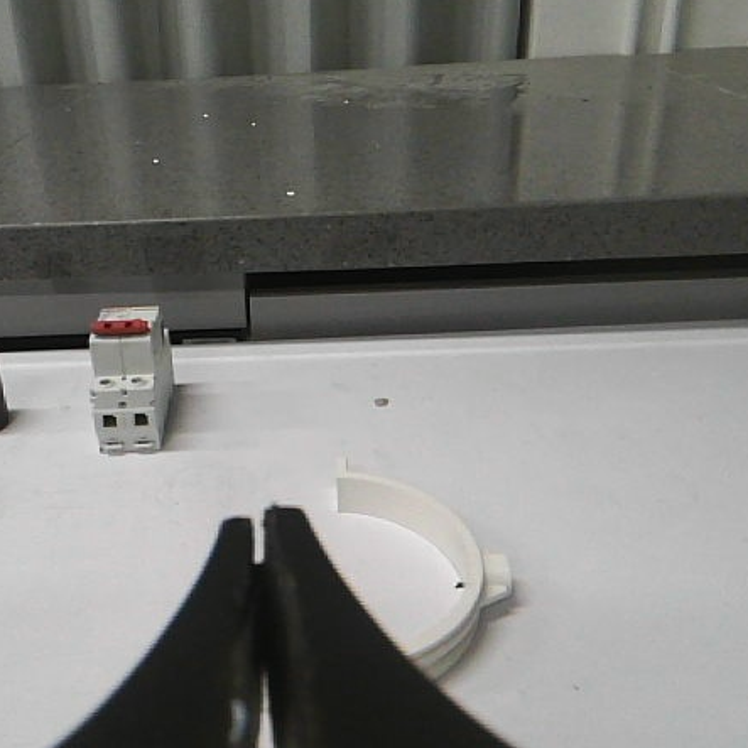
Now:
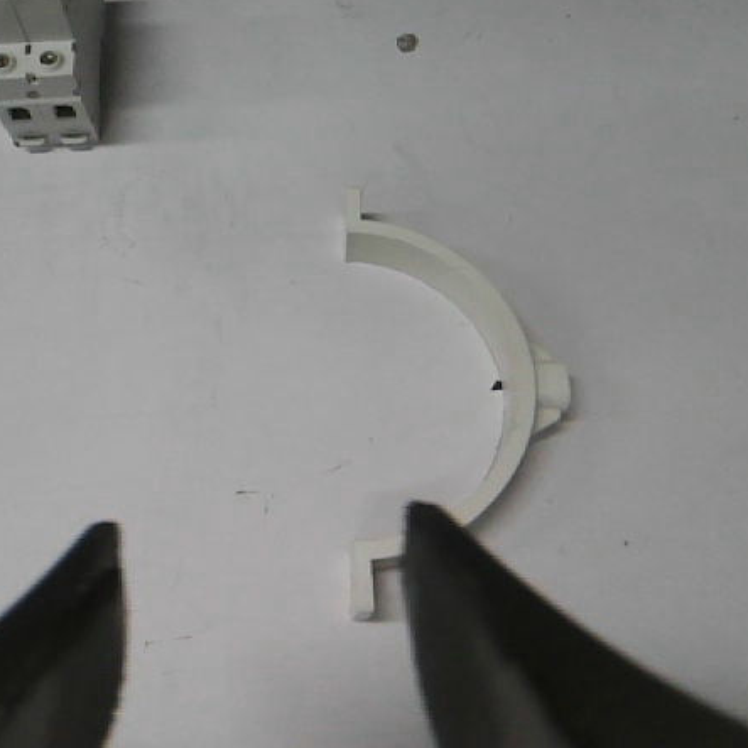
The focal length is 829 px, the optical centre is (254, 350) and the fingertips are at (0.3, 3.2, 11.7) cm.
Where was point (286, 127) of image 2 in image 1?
[295, 441]
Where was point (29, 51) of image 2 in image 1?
[124, 378]
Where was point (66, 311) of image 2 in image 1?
[122, 540]
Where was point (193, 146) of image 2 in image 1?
[228, 451]
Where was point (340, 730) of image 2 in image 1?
out of view
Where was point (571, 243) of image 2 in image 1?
[509, 502]
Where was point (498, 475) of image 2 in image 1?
[450, 621]
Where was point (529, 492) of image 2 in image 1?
[489, 653]
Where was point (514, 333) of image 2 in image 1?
[465, 538]
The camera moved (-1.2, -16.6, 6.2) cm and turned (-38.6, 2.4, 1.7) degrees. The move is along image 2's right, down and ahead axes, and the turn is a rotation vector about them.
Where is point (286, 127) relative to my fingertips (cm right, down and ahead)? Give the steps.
Same point in image 1: (295, 441)
Lens distortion: small
With the camera's turn undone = (295, 441) rotated by (38.6, -2.4, -1.7) degrees = (256, -176)
Disparity in y = -176 - 127 = -303 px
Pixels from centre = -176 - 350 = -526 px
Depth = (focal length * move down - pixels from centre * move ahead) / disparity = (829 * (-16.6) - (-526) * 6.2) / (-303) = (-13761.4 - (-3261.2)) / (-303) = -10500.2 / (-303) = 34.7 cm
Right of the camera = (x - centre x) * depth / focal length = (286 - 254) * 34.7 / 829 = 1.3 cm
Down from the camera = (y - centre y) * depth / focal length = (127 - 350) * 34.7 / 829 = -9.3 cm
From the fingertips = (right, down, depth) - fingertips = (1.3, -9.3, 34.7) - (0.3, 3.2, 11.7) = (1.0, -12.5, 23.0) cm
Between the fingers? no
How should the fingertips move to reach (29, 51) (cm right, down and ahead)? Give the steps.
Same point in image 1: (124, 378)
Lens distortion: small
With the camera's turn undone = (124, 378) rotated by (38.6, -2.4, -1.7) degrees = (41, -264)
Disparity in y = -264 - 51 = -315 px
Pixels from centre = -264 - 350 = -614 px
Depth = (focal length * move down - pixels from centre * move ahead) / disparity = (829 * (-16.6) - (-614) * 6.2) / (-315) = (-13761.4 - (-3806.8)) / (-315) = -9954.6 / (-315) = 31.6 cm
Right of the camera: about -8.5 cm
Down from the camera: about -11.3 cm
From the fingertips = (right, down, depth) - fingertips = (-8.5, -11.3, 31.6) - (0.3, 3.2, 11.7) = (-8.8, -14.5, 19.9) cm
Between the fingers? no
